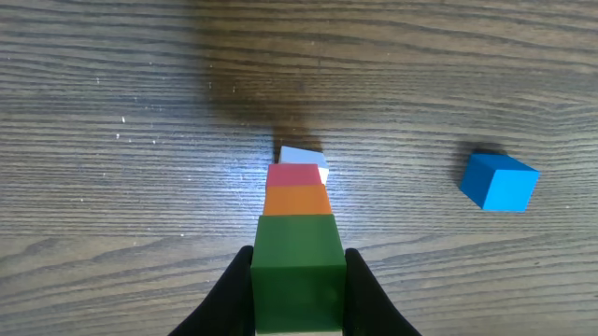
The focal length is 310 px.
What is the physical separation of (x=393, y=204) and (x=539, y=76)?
0.363 ft

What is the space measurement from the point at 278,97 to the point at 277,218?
0.087 metres

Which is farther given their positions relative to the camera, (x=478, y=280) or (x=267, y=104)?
(x=478, y=280)

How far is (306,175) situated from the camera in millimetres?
144

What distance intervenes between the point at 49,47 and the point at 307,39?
0.444ft

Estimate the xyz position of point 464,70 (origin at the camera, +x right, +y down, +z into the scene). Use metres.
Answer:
(0.094, -0.056, 0.170)

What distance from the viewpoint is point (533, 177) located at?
168mm

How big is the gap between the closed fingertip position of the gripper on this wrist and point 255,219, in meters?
0.107

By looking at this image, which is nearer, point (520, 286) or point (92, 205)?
point (92, 205)

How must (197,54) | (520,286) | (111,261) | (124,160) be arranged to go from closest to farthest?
1. (197,54)
2. (124,160)
3. (111,261)
4. (520,286)

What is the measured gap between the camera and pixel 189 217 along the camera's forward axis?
0.200 meters

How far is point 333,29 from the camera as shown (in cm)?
16.0

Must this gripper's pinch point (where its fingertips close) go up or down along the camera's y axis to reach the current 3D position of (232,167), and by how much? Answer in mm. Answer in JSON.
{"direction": "up", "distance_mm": 33}

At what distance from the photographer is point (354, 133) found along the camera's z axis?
182 millimetres

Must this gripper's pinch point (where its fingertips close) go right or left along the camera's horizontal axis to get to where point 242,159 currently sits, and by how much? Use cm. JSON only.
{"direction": "left", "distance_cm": 3.4}

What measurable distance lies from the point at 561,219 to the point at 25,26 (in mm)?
343

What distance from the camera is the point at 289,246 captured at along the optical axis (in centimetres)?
9.3

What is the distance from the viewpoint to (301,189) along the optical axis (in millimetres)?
129

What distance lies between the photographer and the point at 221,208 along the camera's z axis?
0.650 ft

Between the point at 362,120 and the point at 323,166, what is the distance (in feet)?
0.114

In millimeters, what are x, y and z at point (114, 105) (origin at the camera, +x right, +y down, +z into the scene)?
(-103, -37, 171)

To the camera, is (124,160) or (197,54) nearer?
(197,54)

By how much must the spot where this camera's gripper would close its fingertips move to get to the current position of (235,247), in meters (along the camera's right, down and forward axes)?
(-0.043, 0.022, 0.110)

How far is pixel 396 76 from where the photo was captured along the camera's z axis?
0.558ft

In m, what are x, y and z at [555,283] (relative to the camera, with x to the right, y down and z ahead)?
(0.197, 0.086, 0.232)

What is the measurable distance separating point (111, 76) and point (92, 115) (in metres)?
0.027

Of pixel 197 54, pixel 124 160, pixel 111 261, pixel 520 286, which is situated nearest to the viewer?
pixel 197 54
